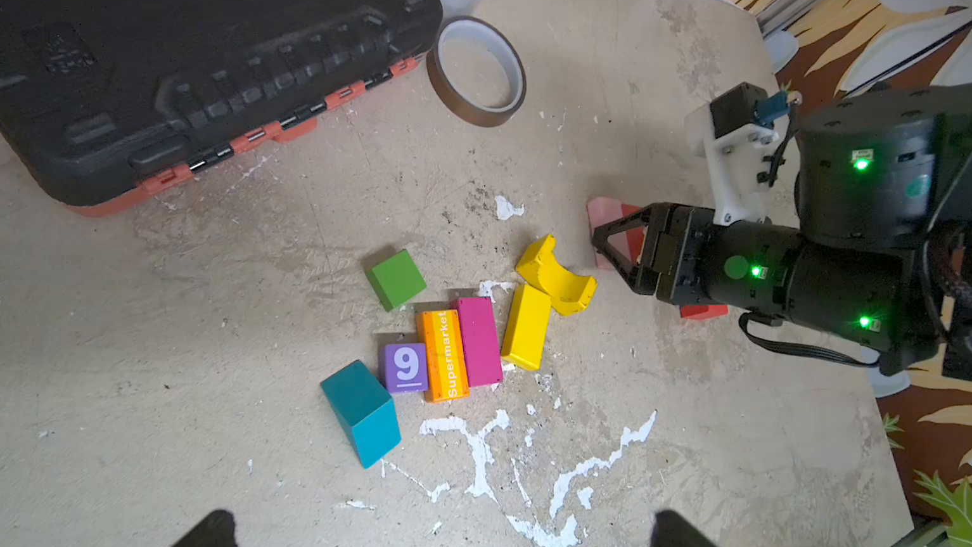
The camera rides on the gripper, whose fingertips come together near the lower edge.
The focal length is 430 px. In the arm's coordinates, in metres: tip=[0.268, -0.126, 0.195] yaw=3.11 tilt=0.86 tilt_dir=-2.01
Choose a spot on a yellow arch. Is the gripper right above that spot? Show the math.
Yellow arch: at (556, 276)
Spot straight below the gripper: (308, 480)
Gap right in the picture: about 0.185 m
Gap up in the picture: about 0.142 m
Picture right, in the arm's axes = (cos(yaw), sin(yaw)) = (cos(3.11), sin(3.11)) = (-1.000, 0.032)
Picture up, in the arm's axes = (-sin(yaw), cos(yaw)) = (-0.032, -1.000)
Move = gap right * picture right + gap up * picture up = 0.185 * (-1.000, 0.032) + 0.142 * (-0.032, -1.000) = (-0.190, -0.136) m
Target = tip + move = (0.268, -0.126) + (-0.190, -0.136) = (0.078, -0.262) m
Distance to move = sqrt((-0.190)^2 + (-0.136)^2) = 0.234 m
Lined up (within 0.02 m)? 0.234 >= 0.02, so no
